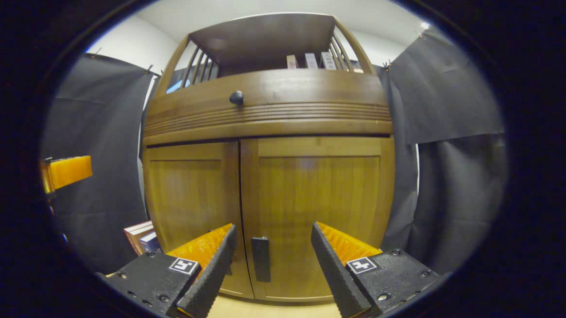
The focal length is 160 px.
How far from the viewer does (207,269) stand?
0.207 ft

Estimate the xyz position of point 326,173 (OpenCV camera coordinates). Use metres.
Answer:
(0.070, 0.025, 0.243)

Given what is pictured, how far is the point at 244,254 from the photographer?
25.5cm

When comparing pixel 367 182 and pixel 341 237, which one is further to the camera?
pixel 367 182

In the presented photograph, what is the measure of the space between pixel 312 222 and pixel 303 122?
0.19 metres

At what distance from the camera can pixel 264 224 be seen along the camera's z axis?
250 mm

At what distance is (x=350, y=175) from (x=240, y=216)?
20.6 cm

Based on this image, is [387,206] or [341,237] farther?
[387,206]

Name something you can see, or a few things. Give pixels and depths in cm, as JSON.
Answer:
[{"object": "round dark knob", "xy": [236, 98], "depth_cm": 24.2}, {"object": "dark upright handle", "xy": [261, 259], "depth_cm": 24.4}]

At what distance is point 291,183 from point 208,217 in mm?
177

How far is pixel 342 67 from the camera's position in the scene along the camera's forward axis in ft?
1.41

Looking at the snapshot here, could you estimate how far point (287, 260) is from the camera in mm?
246

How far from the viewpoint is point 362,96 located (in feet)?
0.78

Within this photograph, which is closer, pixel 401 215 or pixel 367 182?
pixel 367 182

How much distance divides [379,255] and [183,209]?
337mm

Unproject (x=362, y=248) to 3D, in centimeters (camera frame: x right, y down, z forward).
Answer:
(6.0, 7.3, 8.6)

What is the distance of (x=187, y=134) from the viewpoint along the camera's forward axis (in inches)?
10.20

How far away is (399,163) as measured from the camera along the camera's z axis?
79.7 centimetres
